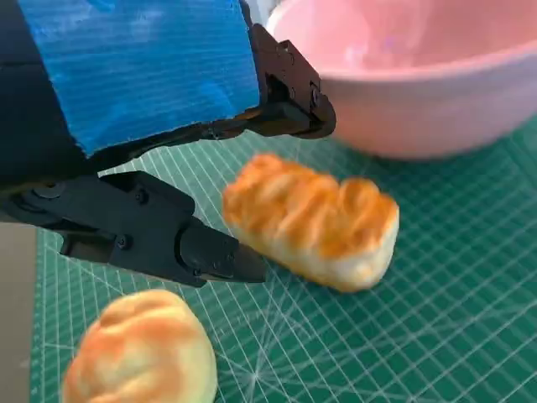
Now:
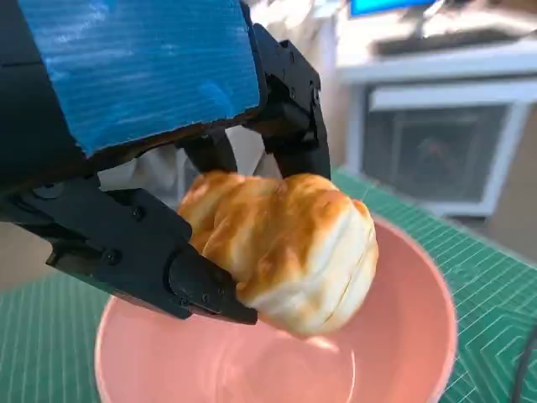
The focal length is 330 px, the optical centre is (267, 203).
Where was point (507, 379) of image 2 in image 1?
out of view
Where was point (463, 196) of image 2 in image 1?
out of view
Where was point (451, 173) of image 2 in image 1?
out of view
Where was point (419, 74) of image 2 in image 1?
out of view
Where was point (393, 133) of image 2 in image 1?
out of view
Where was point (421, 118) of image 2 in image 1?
out of view
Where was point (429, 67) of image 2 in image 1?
out of view
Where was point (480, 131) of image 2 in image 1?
out of view
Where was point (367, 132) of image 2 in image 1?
out of view
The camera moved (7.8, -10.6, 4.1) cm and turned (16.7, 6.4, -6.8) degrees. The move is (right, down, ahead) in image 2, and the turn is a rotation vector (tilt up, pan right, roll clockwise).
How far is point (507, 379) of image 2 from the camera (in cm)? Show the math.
Same point in image 1: out of view, so can't triangulate
Estimated depth ≈ 22.3 cm
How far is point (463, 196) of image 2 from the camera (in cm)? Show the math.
Same point in image 1: out of view, so can't triangulate
Estimated depth ≈ 116.8 cm
